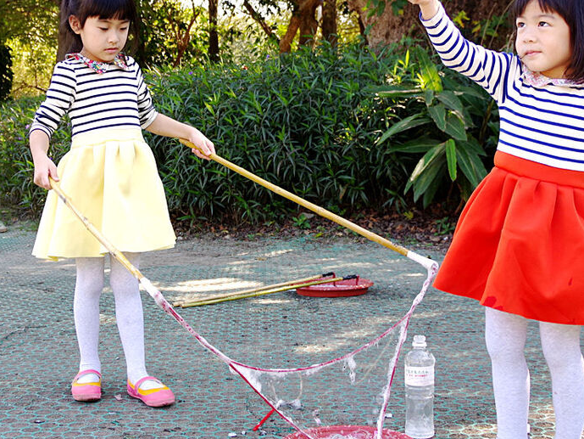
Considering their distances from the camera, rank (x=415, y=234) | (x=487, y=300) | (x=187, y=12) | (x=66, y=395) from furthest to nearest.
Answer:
(x=187, y=12), (x=415, y=234), (x=66, y=395), (x=487, y=300)

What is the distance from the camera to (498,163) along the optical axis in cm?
251

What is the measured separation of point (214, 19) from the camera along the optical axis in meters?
15.2

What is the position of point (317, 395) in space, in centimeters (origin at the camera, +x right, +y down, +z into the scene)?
(9, 62, 310)

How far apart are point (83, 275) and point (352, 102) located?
435 cm

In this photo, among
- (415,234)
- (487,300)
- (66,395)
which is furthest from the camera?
(415,234)

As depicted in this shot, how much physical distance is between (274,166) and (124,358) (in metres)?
3.66

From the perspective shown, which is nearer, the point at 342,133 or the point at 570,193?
the point at 570,193

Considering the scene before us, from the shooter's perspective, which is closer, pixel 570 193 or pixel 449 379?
pixel 570 193

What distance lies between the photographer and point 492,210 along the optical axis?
2.46 metres

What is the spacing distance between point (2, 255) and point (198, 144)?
3551 millimetres

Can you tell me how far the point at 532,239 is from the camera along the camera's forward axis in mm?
2318

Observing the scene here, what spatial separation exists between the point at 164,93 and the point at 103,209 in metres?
5.04

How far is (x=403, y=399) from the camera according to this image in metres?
3.31

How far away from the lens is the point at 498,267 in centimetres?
234

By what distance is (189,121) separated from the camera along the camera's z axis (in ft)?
24.5

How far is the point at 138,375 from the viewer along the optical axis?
307 cm

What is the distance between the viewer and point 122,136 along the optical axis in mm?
3080

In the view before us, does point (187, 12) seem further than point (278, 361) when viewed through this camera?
Yes

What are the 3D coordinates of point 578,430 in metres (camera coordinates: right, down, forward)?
(0.76, 0.56, 2.41)

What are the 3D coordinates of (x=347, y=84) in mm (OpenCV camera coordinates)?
(457, -1115, 7113)

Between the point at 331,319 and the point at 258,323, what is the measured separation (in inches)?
14.6

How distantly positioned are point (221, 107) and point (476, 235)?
5080 mm
